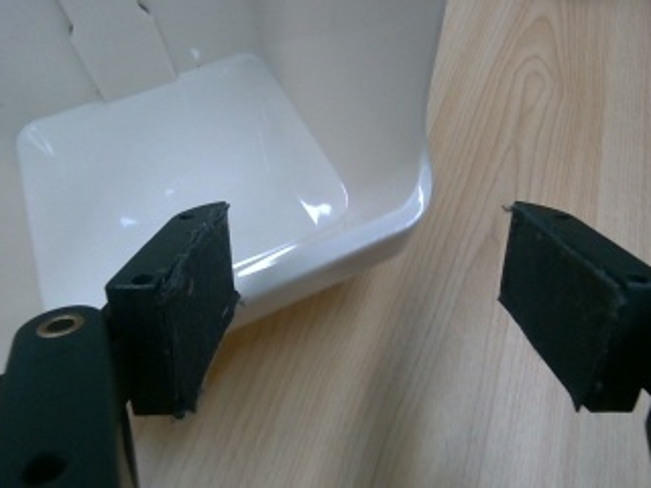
A string stretched from the glossy white lid seen at column 214, row 173 to point column 336, row 253 would measure 4 in.
The glossy white lid seen at column 214, row 173 lies at roughly 8 in from the camera.
Point column 607, row 186 and point column 271, row 430 are 7 in apart.
Looking through the camera, point column 607, row 186 is about 7 in away.
The camera sees point column 271, row 430 at a depth of 6 in.
